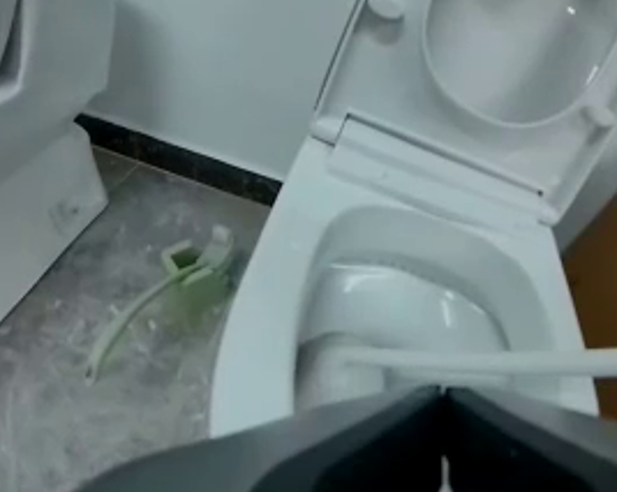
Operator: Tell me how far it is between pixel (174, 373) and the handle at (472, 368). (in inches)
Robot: About 22 inches.
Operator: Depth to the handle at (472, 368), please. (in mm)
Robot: Close to 244 millimeters.
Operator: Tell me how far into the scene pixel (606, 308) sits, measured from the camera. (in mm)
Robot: About 588 millimeters from the camera.
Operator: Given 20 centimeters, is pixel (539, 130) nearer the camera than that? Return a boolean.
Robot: false
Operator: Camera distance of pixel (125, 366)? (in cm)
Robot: Approximately 64 centimeters.
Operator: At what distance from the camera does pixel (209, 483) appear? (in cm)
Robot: 6 centimeters.
